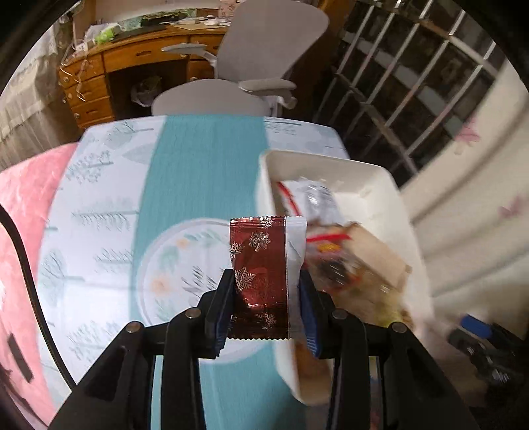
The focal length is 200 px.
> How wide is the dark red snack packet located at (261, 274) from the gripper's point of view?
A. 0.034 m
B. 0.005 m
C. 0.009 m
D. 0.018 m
A. 0.034 m
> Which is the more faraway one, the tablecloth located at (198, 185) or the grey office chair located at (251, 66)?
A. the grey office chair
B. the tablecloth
A. the grey office chair
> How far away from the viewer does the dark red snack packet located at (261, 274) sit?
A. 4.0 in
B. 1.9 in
A. 4.0 in
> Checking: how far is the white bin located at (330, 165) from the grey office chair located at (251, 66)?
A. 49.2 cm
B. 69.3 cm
B. 69.3 cm
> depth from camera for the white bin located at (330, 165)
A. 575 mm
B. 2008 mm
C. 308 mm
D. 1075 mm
C. 308 mm
